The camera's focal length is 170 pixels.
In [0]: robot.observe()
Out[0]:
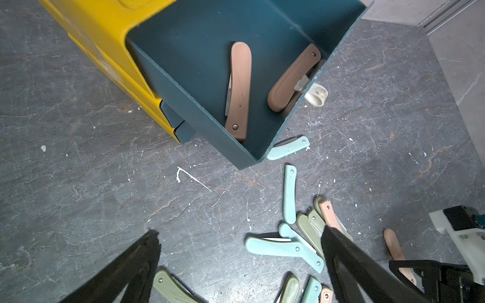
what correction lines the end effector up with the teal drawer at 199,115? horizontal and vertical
I'd say 29 mm to the left and 53 mm up.
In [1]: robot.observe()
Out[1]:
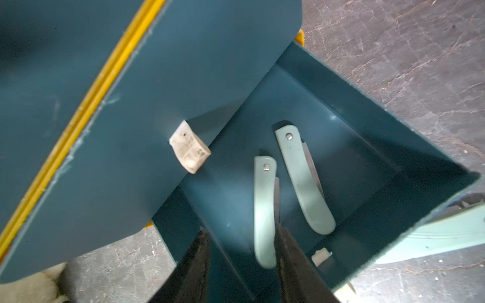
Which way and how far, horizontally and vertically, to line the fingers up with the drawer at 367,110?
You'd go 85 mm to the right and 56 mm up.
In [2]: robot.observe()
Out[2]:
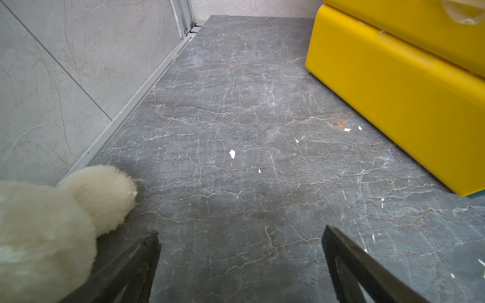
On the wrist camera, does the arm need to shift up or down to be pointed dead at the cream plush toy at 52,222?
Up, as the camera sees it.
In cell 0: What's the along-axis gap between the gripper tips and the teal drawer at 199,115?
Something like 47 mm.
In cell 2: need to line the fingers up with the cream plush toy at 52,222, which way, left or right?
That's left.
